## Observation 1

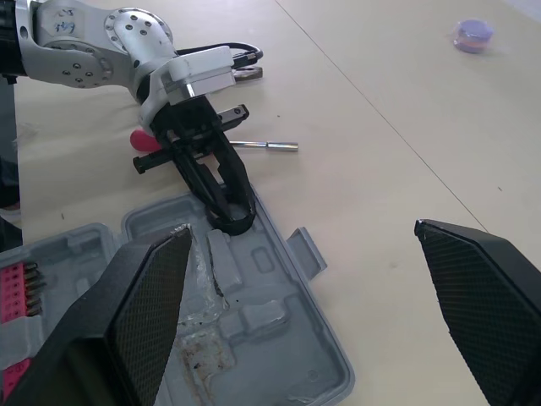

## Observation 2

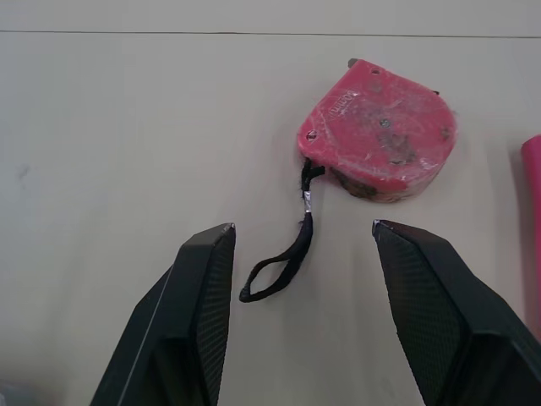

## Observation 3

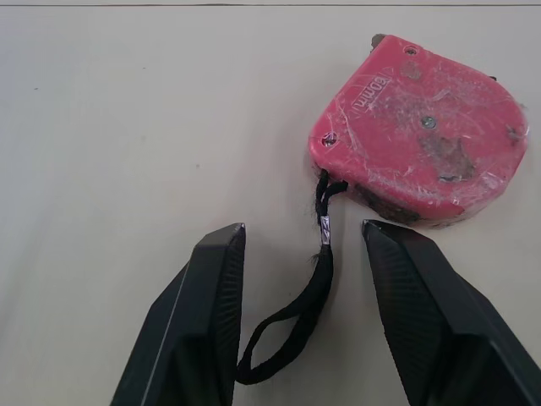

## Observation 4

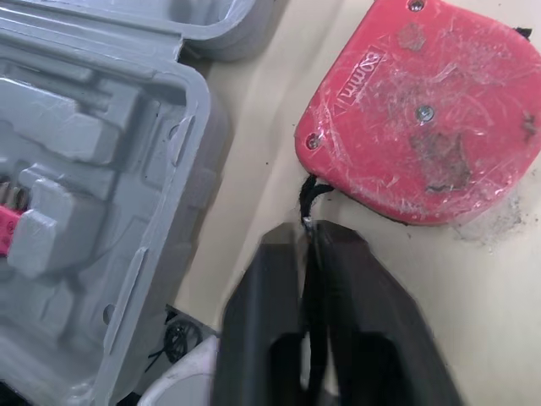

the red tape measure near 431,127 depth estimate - 84 millimeters
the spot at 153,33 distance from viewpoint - 116 millimeters
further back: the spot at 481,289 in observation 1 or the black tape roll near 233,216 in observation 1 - the black tape roll near 233,216 in observation 1
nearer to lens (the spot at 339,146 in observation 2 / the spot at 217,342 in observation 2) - the spot at 217,342 in observation 2
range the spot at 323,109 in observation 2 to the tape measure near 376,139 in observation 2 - 27 millimeters
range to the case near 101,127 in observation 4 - 120 millimeters
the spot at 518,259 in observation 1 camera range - 69 millimeters
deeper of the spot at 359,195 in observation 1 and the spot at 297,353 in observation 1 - the spot at 359,195 in observation 1
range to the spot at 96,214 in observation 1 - 304 millimeters
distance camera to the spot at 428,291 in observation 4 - 93 millimeters
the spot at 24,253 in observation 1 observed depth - 260 millimeters
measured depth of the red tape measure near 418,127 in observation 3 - 101 millimeters
